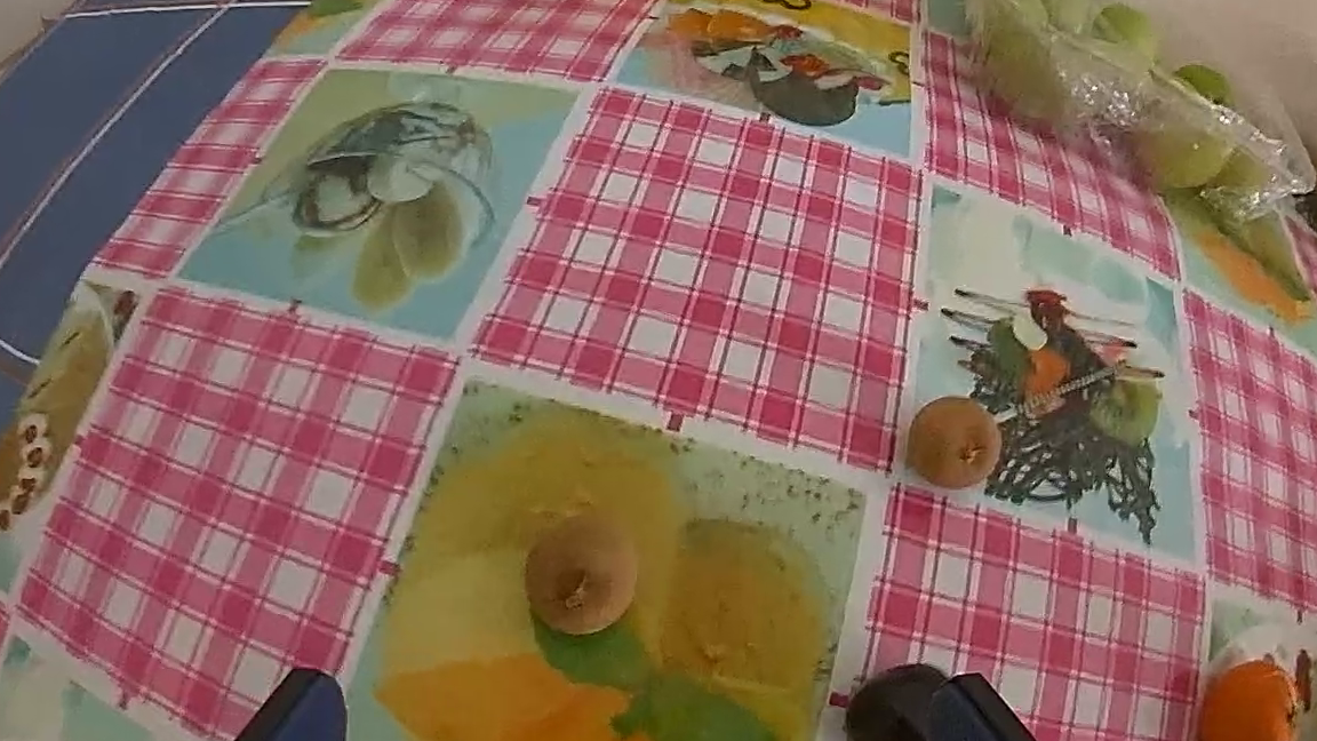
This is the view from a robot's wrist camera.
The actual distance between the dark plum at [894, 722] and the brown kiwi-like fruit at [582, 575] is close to eight centimetres.
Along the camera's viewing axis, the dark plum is fourteen centimetres out.
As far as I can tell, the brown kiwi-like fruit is fifteen centimetres from the camera.
